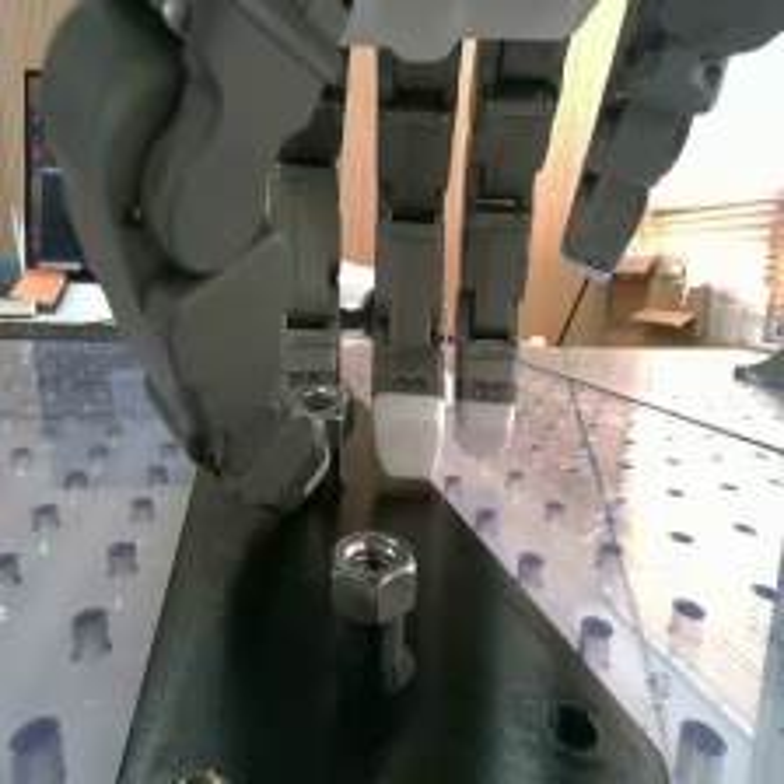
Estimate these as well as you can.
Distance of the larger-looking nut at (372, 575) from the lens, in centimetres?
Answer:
~7.0 centimetres
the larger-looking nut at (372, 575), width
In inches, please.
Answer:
~0.5 inches
